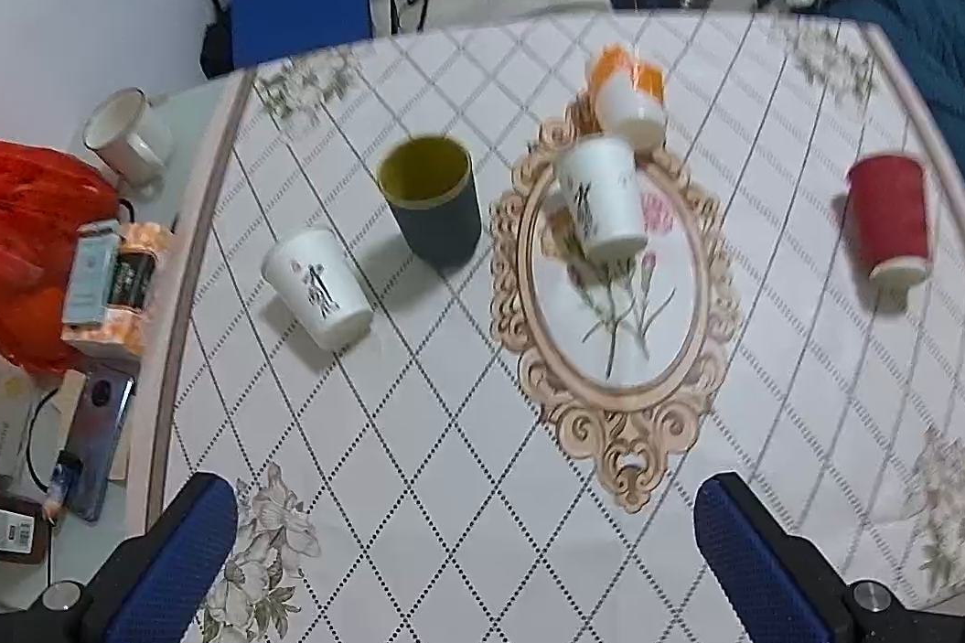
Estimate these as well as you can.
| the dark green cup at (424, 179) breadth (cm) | 6.3 |
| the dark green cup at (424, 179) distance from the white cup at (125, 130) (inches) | 14.4 |
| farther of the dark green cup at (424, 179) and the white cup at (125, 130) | white cup |
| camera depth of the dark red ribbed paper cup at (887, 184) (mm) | 376 |
